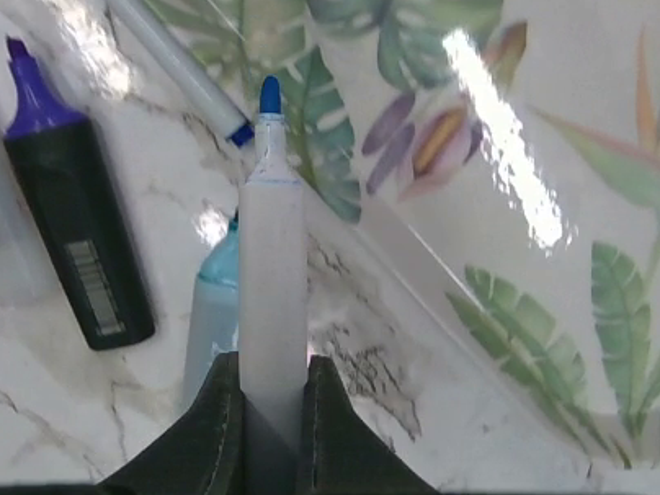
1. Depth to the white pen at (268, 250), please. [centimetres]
12cm
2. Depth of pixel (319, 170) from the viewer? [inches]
7in
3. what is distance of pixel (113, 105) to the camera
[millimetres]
200mm
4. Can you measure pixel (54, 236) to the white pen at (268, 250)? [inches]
4in
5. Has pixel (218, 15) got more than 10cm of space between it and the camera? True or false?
true
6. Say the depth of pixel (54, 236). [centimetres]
20cm
